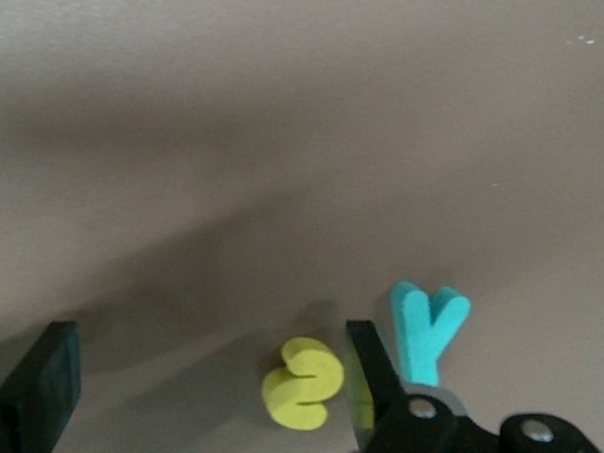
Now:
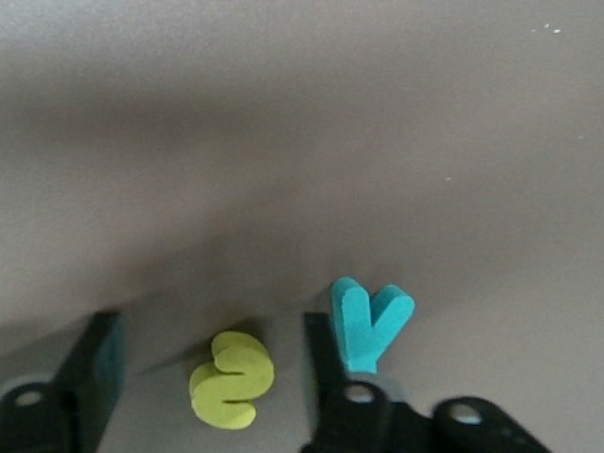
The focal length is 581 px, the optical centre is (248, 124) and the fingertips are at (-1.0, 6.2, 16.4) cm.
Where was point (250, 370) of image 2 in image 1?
[322, 373]
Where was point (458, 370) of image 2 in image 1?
[510, 366]
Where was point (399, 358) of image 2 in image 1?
[457, 357]
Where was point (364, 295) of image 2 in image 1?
[423, 298]
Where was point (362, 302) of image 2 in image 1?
[422, 305]
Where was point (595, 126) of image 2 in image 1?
out of view
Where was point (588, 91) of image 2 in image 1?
out of view
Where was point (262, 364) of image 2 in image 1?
[332, 366]
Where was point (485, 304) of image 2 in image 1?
[532, 301]
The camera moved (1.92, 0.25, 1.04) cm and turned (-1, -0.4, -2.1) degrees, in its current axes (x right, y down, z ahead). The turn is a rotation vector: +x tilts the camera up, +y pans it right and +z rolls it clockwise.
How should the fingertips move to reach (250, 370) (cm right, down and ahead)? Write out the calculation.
Match in image 1: (322, 373)
Lens distortion: small
Without the rotation = (322, 373) rotated by (1, 0.4, 2.1) degrees = (317, 364)
Parallax in x = 317 - 250 = 67 px
Pixels from centre = 317 - 248 = 69 px
Depth = (focal length · move right - pixels from centre · move ahead) / parallax = (581 · 1.92 - 69 · 1.04) / 67 = (1115.52 - 71.76) / 67 = 1043.76 / 67 = 15.6 cm
Right of the camera = (x - centre x) · depth / focal length = (250 - 248) · 15.6 / 581 = 0.1 cm
Down from the camera = (y - centre y) · depth / focal length = (370 - 124) · 15.6 / 581 = 6.6 cm
From the fingertips = (right, down, depth) - fingertips = (0.1, 6.6, 15.6) - (-1.0, 6.2, 16.4) = (1.1, 0.4, -0.8) cm
Would the fingertips close on that exact spot? yes
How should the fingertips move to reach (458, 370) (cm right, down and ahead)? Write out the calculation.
Match in image 1: (510, 366)
Lens distortion: small
Without the rotation = (510, 366) rotated by (1, 0.4, 2.1) degrees = (504, 364)
Parallax in x = 504 - 458 = 46 px
Pixels from centre = 504 - 248 = 256 px
Depth = (focal length · move right - pixels from centre · move ahead) / parallax = (581 · 1.92 - 256 · 1.04) / 46 = (1115.52 - 266.24) / 46 = 849.28 / 46 = 18.5 cm
Right of the camera = (x - centre x) · depth / focal length = (458 - 248) · 18.5 / 581 = 6.7 cm
Down from the camera = (y - centre y) · depth / focal length = (370 - 124) · 18.5 / 581 = 7.8 cm
From the fingertips = (right, down, depth) - fingertips = (6.7, 7.8, 18.5) - (-1.0, 6.2, 16.4) = (7.7, 1.6, 2.1) cm
Would the fingertips close on that exact spot? no
